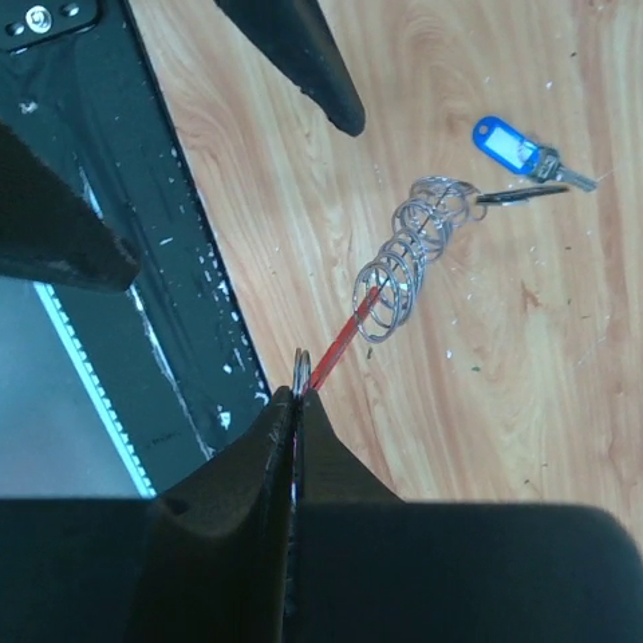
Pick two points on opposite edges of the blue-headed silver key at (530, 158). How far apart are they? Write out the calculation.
Actual size: about 9.1 cm
Opposite edges: (474, 127), (588, 191)
Apparent size = sqrt((588 - 474)^2 + (191 - 127)^2) = 131 px
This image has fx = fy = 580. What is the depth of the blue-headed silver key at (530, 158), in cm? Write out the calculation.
Distance = focal length * actual size / apparent size = 580 * 9.1 / 131 = 40.3 cm
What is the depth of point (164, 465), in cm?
46.3
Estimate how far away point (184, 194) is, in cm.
38.4
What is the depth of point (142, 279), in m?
0.406
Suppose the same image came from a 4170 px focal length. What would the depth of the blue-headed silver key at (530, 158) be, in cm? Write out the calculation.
Distance = focal length * actual size / apparent size = 4170 * 9.1 / 131 = 289.7 cm
